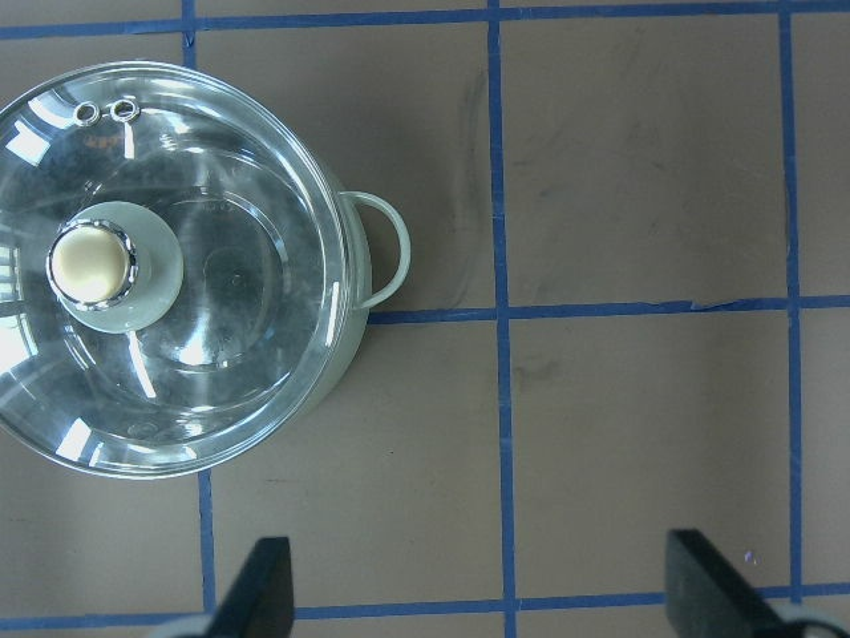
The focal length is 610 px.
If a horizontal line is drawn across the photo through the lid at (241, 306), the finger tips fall below it.
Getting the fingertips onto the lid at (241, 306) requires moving 14.9 cm to the left, 4.1 cm up and 29.3 cm forward.
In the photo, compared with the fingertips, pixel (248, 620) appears lower.
